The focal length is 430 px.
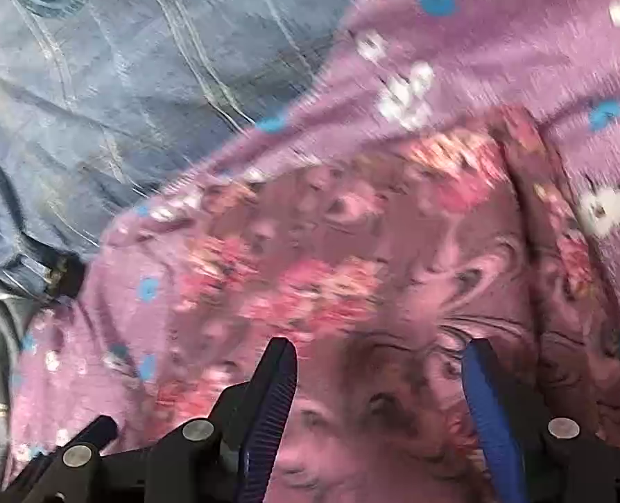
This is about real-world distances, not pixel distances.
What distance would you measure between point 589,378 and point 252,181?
0.239 m

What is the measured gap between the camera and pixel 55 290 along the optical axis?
1.648 ft

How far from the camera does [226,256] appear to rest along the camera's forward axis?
0.248 meters

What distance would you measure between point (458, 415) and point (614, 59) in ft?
0.592

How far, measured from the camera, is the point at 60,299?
0.500 meters

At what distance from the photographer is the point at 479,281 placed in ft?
0.450

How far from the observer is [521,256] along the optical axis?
0.134 metres

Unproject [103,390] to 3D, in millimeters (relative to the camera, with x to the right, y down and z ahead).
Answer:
(-179, 117, 320)

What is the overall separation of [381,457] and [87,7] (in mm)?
407

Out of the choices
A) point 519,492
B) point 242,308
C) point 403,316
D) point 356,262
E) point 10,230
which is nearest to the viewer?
point 519,492

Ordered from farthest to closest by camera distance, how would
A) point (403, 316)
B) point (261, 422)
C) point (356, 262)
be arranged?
point (356, 262) > point (403, 316) > point (261, 422)

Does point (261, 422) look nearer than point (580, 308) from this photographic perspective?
Yes

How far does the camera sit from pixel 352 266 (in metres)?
0.185

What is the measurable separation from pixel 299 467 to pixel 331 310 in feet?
0.213

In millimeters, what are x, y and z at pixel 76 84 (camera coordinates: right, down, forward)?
(-236, -159, 353)

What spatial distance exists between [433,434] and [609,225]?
10.9cm

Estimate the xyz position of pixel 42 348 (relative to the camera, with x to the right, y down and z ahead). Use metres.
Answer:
(-0.333, 0.119, 0.441)

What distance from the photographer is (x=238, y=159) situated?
0.306 metres

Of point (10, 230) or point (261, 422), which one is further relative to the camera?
point (10, 230)

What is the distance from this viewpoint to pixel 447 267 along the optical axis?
148 mm

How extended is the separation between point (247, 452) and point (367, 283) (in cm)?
10.4

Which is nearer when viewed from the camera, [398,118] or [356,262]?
[356,262]

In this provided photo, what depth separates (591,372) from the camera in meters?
0.109
